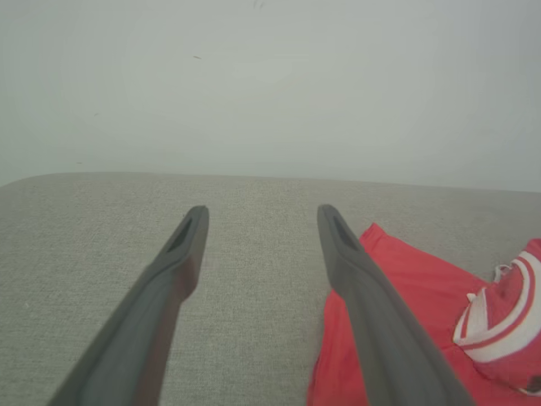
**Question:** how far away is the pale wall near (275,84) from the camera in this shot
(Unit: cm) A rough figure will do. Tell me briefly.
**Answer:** From where the picture was taken, the pale wall near (275,84) is about 53 cm away.

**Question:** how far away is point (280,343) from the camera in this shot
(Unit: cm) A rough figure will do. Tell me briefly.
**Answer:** From where the picture was taken, point (280,343) is about 21 cm away.

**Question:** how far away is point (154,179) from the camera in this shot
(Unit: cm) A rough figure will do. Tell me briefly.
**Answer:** From where the picture was taken, point (154,179) is about 42 cm away.

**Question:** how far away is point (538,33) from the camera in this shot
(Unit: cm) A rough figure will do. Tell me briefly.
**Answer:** From where the picture was taken, point (538,33) is about 50 cm away.

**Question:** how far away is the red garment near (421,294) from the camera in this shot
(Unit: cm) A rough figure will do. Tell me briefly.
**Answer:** From where the picture was taken, the red garment near (421,294) is about 25 cm away.

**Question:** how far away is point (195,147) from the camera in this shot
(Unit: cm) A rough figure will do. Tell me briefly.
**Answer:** From where the picture was taken, point (195,147) is about 59 cm away.

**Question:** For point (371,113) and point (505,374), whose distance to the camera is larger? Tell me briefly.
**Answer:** When point (371,113) and point (505,374) are compared by camera distance, the farther is point (371,113).

